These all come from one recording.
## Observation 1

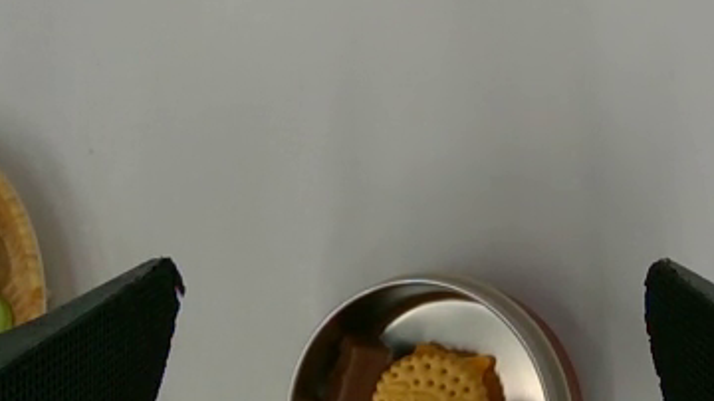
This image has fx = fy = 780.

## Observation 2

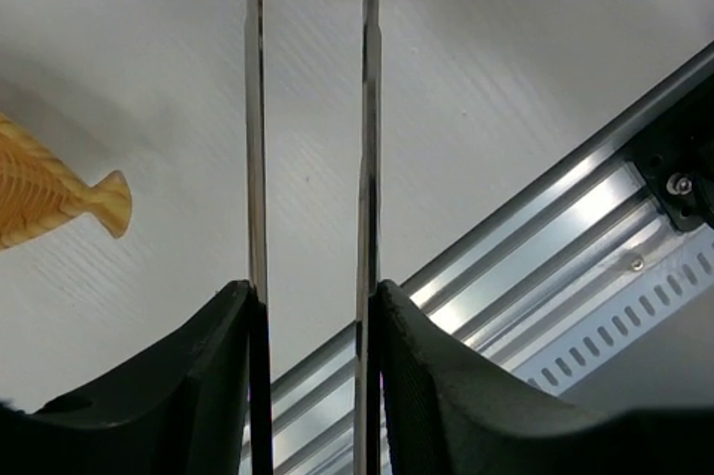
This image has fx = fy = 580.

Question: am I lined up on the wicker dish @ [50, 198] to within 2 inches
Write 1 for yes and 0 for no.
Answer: 0

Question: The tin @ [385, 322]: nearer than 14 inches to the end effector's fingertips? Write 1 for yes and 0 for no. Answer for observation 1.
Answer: 1

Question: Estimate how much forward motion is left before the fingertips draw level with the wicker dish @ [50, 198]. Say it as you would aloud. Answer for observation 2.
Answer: four inches

